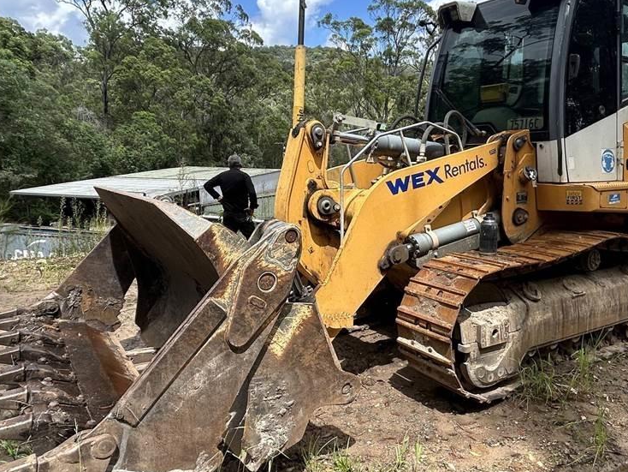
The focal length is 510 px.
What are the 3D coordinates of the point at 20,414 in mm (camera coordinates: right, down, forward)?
(-1564, 952, 2898)

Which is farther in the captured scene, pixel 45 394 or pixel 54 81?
pixel 54 81

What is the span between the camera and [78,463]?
1.98 m

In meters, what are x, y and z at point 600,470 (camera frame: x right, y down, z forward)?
(1.64, 1.34, 2.79)

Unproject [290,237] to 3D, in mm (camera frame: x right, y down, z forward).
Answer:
(-104, 7, 2366)

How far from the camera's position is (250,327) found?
225 centimetres

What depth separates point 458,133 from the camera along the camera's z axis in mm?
4496

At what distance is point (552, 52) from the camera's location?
390cm

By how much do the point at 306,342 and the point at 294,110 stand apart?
6.18 ft

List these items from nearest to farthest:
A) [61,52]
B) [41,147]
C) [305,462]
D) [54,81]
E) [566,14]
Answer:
[305,462]
[566,14]
[41,147]
[54,81]
[61,52]

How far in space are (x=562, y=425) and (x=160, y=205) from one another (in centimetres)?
284

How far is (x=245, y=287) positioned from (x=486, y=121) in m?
3.12

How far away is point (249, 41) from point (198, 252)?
30232 millimetres

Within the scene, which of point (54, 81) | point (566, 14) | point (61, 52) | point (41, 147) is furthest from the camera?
point (61, 52)

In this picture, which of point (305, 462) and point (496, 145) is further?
point (496, 145)

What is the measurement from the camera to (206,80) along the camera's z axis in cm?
2804

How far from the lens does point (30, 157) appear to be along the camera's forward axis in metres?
21.9

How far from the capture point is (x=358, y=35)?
2724cm

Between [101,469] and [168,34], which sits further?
[168,34]

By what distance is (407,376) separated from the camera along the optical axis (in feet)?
13.1

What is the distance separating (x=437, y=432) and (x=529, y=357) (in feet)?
3.85

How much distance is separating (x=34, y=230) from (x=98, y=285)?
30.4ft

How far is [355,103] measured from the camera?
26695 millimetres
